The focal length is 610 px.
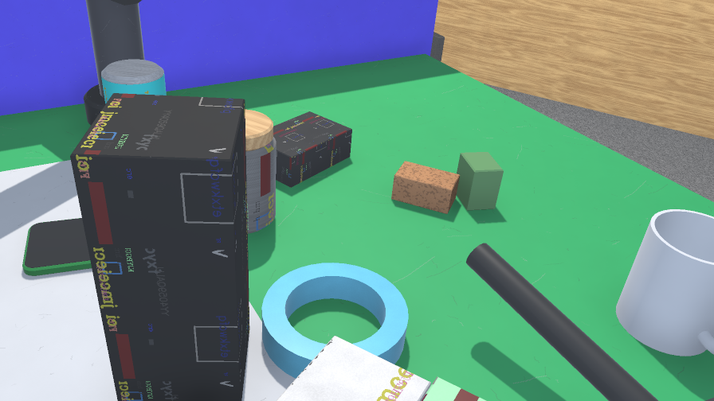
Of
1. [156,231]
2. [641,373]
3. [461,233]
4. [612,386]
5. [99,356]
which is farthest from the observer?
[461,233]

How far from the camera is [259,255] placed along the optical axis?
0.549 metres

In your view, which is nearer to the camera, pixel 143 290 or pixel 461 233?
pixel 143 290

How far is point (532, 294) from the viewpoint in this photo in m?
0.429

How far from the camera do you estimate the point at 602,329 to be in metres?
0.501

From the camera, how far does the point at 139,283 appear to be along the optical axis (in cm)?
33.8

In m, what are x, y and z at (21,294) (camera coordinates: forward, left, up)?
(0.480, 0.263, -0.074)

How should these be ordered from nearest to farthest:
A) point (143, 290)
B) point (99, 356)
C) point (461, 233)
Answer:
point (143, 290)
point (99, 356)
point (461, 233)

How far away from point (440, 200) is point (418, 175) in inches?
1.35

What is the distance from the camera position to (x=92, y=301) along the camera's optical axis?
0.480 m

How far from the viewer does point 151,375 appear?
1.238 ft

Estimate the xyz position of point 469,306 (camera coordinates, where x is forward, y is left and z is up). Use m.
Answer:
(0.512, -0.094, -0.089)

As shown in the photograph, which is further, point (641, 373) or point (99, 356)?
point (641, 373)

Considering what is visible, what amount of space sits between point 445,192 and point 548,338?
0.752 feet

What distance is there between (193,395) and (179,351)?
40mm

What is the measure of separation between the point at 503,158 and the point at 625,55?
225.6 centimetres

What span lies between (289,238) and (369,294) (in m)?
0.119

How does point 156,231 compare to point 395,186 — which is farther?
point 395,186

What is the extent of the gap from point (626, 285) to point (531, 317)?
0.425 feet

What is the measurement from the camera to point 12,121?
73.0cm

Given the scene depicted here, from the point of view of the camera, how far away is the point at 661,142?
2604 mm

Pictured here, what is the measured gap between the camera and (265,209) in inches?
22.29

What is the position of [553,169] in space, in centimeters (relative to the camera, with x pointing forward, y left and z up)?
(73.4, -23.6, 3.8)
